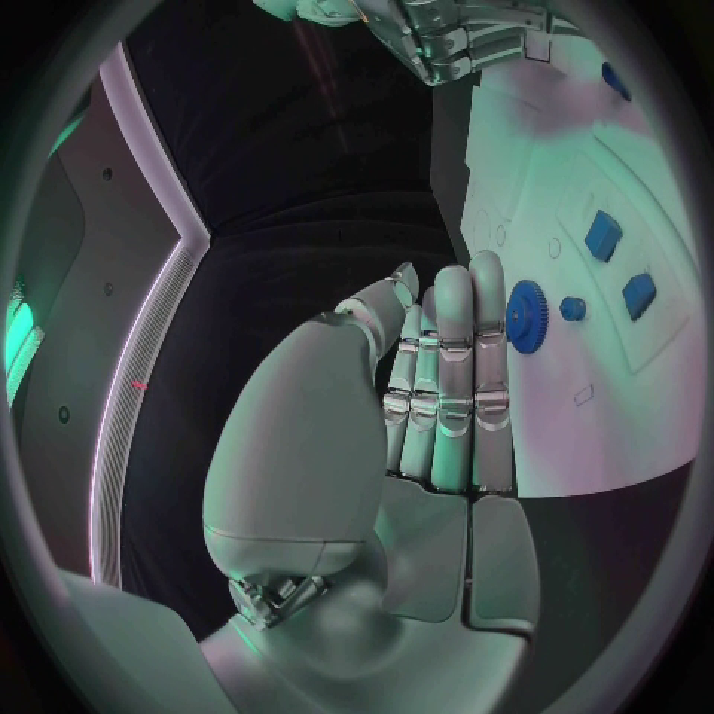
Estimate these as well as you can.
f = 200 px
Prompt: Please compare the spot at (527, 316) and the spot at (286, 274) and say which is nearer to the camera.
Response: The spot at (527, 316).

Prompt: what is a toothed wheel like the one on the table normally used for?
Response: passing rotation between parts

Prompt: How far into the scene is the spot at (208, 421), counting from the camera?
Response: Approx. 28.8 in.

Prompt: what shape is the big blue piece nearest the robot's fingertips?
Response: round, with teeth around the edge

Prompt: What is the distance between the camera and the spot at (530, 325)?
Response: Approx. 6.1 in.

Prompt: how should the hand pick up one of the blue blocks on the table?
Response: pinch it gently by opposite sides

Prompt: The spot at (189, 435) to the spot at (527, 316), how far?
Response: Approx. 47.0 in.

